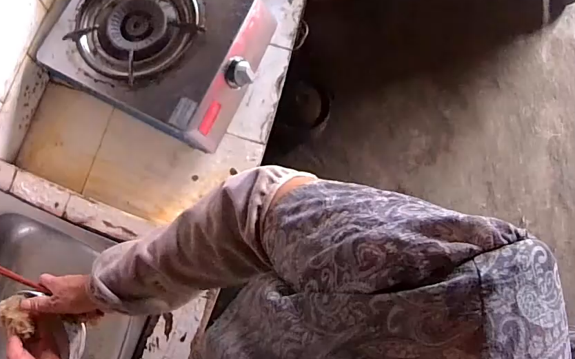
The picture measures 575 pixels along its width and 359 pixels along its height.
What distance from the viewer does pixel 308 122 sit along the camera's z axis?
4.552 ft

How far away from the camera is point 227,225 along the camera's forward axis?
393 millimetres

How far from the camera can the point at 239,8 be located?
713mm

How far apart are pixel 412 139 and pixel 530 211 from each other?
61.4 centimetres

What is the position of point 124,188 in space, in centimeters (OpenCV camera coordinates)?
(-29.3, 2.3, 73.7)

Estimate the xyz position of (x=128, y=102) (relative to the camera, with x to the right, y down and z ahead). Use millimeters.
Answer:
(-261, -125, 659)

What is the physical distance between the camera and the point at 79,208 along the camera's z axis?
2.003 ft

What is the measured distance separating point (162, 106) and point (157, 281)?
33.1 cm

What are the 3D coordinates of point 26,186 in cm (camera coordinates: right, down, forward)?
(-41.9, 2.7, 60.3)

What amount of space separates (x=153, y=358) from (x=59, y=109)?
1.676 ft

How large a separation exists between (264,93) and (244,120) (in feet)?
0.216

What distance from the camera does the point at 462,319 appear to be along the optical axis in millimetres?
168

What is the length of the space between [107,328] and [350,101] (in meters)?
1.063

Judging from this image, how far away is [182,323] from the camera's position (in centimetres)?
59.9

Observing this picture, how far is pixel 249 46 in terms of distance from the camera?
2.399ft

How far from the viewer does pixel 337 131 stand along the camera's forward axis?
1.439 meters

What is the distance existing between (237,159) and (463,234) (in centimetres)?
61.1

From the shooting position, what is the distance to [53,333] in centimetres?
47.8
